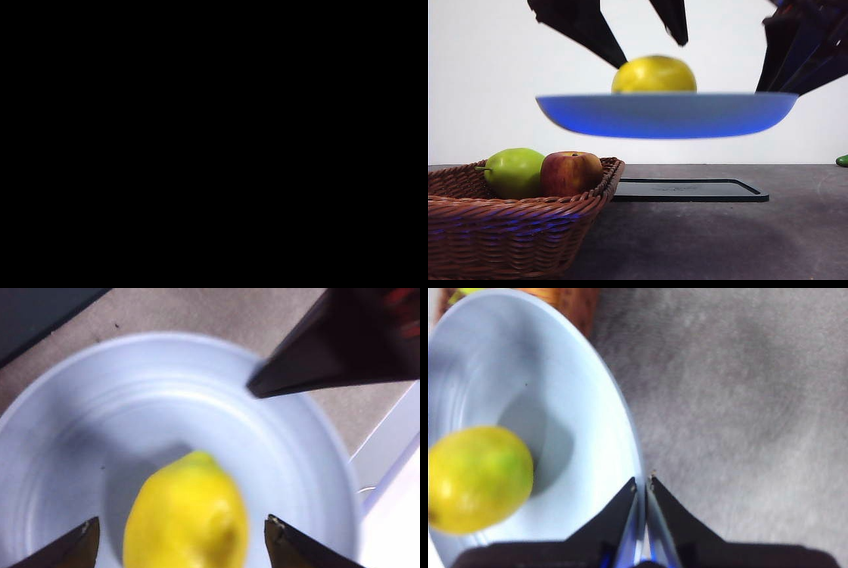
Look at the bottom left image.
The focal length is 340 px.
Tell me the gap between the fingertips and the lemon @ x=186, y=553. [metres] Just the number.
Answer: 0.024
